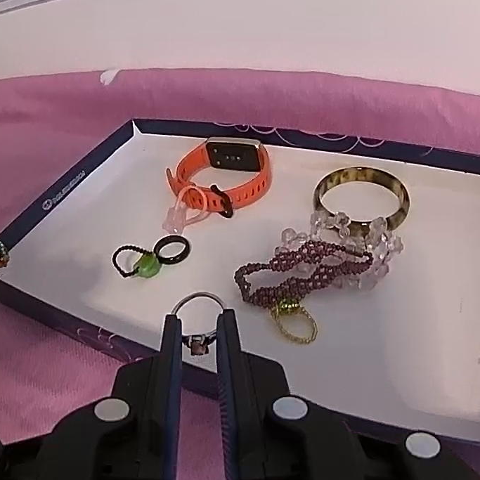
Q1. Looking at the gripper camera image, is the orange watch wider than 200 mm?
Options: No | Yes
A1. No

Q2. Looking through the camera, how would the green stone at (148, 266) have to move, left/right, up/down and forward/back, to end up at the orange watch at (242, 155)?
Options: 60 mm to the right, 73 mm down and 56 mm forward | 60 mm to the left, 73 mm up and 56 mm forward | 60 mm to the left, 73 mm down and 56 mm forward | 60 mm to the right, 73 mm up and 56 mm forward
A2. 60 mm to the right, 73 mm up and 56 mm forward

